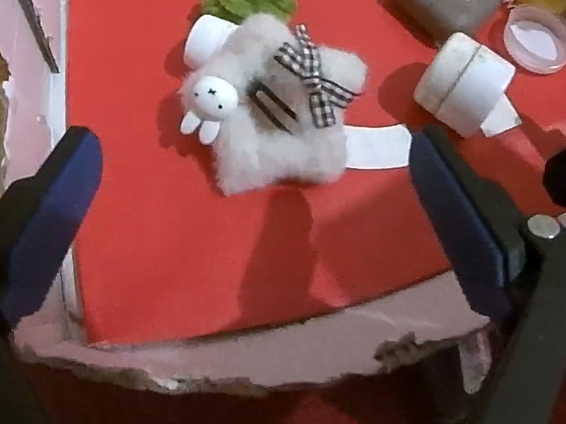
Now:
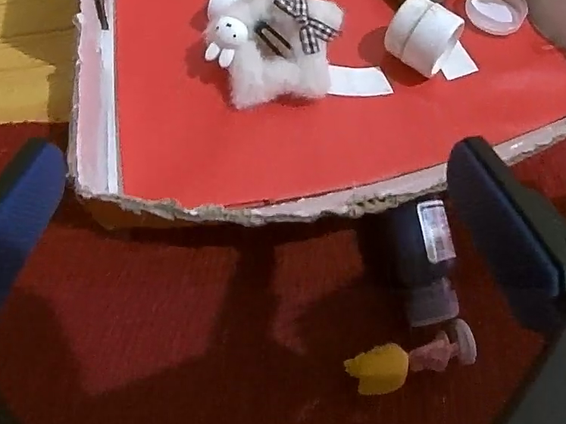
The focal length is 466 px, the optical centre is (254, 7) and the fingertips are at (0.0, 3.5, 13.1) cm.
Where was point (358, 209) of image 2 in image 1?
[390, 361]
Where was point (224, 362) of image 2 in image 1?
out of view
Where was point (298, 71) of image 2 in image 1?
[306, 150]
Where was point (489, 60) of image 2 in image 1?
[532, 107]
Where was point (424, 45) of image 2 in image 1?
[468, 102]
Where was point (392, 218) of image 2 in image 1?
[429, 366]
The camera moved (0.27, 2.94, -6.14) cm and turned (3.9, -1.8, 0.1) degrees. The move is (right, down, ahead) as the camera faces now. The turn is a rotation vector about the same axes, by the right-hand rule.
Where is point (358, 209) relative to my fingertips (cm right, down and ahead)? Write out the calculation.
Match in image 1: (390, 361)
Lens distortion: too large to triangulate
Estimated depth ≈ 14.8 cm
Right of the camera ≈ 3.6 cm
Down from the camera ≈ 7.0 cm
Offset = (right, down, depth) - fingertips = (3.6, 7.0, 14.8) - (0.0, 3.5, 13.1) = (3.6, 3.5, 1.7) cm
Between the fingers? no
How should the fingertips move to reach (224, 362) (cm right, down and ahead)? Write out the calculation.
Match in image 1: out of view, so can't triangulate
Estimated depth ≈ 13.8 cm
Right of the camera ≈ -1.2 cm
Down from the camera ≈ 13.4 cm
Offset = (right, down, depth) - fingertips = (-1.2, 13.4, 13.8) - (0.0, 3.5, 13.1) = (-1.2, 9.9, 0.7) cm
Between the fingers? no
